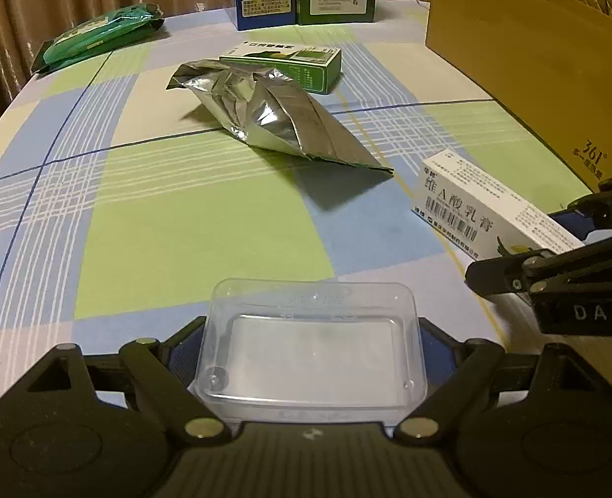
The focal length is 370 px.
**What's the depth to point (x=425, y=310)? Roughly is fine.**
18 cm

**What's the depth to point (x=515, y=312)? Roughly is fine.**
18 cm

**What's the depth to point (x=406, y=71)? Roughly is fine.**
38 cm

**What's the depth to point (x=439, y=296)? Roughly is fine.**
19 cm

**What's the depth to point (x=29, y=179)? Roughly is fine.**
26 cm

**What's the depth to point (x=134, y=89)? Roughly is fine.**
35 cm

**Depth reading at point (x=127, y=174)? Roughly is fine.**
26 cm

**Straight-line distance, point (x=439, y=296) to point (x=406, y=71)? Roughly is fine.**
30 cm

